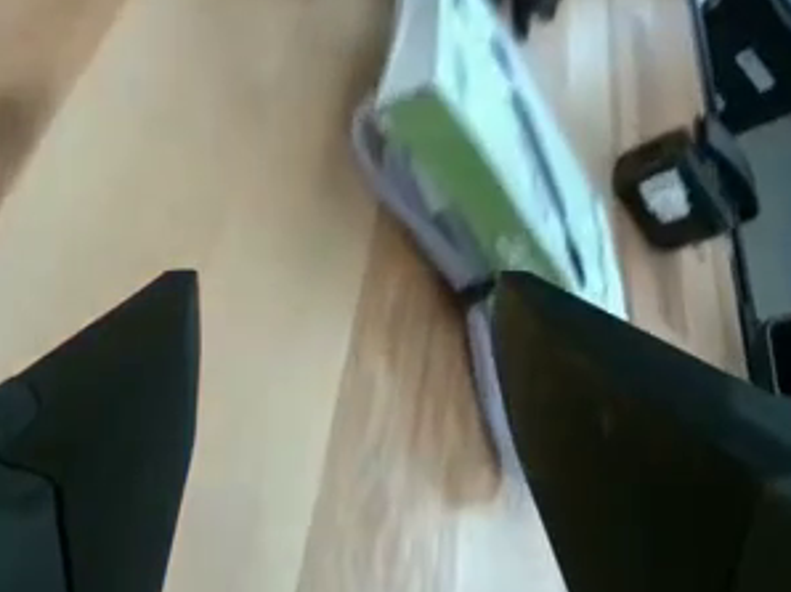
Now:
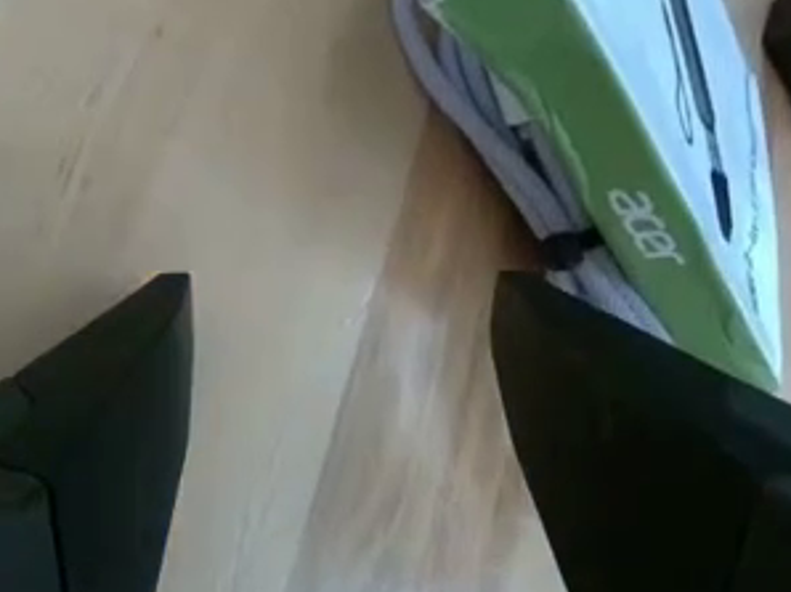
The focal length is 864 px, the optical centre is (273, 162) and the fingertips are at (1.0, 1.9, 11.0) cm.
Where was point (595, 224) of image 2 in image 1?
[491, 271]
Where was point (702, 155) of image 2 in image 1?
[557, 228]
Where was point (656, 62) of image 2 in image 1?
[518, 165]
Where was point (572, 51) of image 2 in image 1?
[460, 144]
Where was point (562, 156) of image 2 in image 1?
[465, 224]
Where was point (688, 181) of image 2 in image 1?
[548, 240]
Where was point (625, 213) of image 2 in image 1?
[508, 255]
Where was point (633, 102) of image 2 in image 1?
[500, 176]
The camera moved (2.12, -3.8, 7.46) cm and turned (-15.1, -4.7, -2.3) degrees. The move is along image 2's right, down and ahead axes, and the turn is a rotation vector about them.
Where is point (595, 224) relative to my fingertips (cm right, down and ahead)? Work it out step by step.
Match in image 1: (491, 271)
Lens distortion: small
With the camera's turn undone = (491, 271) rotated by (15.1, 4.7, 2.3) degrees = (569, 52)
Parallax in y = 52 - 224 = -172 px
Pixels from centre = 52 - 162 = -110 px
Depth = (focal length * move down - pixels from centre * move ahead) / parallax = (864 * (-3.8) - (-110) * 7.46) / (-172) = (-3283.2 - (-820.6)) / (-172) = -2462.6 / (-172) = 14.3 cm
Right of the camera = (x - centre x) * depth / focal length = (595 - 273) * 14.3 / 864 = 5.3 cm
Down from the camera = (y - centre y) * depth / focal length = (224 - 162) * 14.3 / 864 = 1.0 cm
From the fingertips = (right, down, depth) - fingertips = (5.3, 1.0, 14.3) - (1.0, 1.9, 11.0) = (4.3, -0.9, 3.3) cm
Between the fingers? no
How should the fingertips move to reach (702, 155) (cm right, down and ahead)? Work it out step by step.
Match in image 1: (557, 228)
Lens distortion: small
With the camera's turn undone = (557, 228) rotated by (15.1, 4.7, 2.3) degrees = (644, 10)
Parallax in y = 10 - 155 = -145 px
Pixels from centre = 10 - 162 = -152 px
Depth = (focal length * move down - pixels from centre * move ahead) / parallax = (864 * (-3.8) - (-152) * 7.46) / (-145) = (-3283.2 - (-1133.92)) / (-145) = -2149.28 / (-145) = 14.8 cm
Right of the camera = (x - centre x) * depth / focal length = (702 - 273) * 14.8 / 864 = 7.3 cm
Down from the camera = (y - centre y) * depth / focal length = (155 - 162) * 14.8 / 864 = -0.1 cm
From the fingertips = (right, down, depth) - fingertips = (7.3, -0.1, 14.8) - (1.0, 1.9, 11.0) = (6.3, -2.0, 3.8) cm
Between the fingers? no
